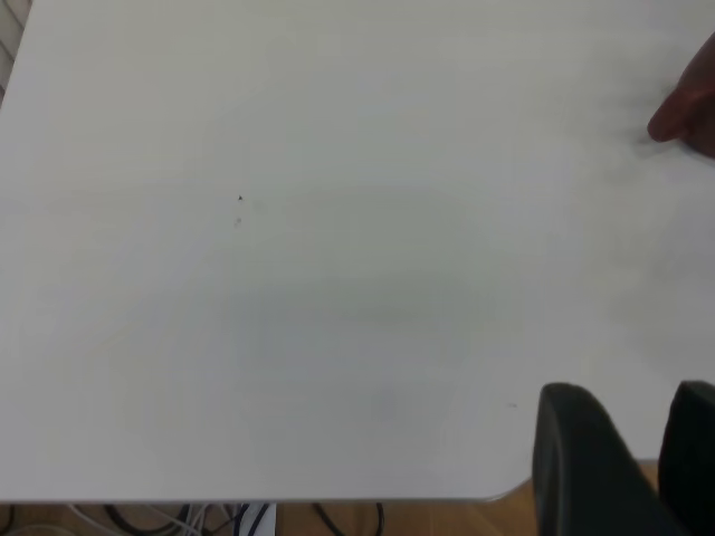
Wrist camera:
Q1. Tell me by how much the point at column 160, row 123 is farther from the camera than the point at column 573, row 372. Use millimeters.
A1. 111 millimetres

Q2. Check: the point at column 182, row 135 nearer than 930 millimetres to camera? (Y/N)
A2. Y

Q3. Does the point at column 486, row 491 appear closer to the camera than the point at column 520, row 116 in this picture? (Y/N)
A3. Y

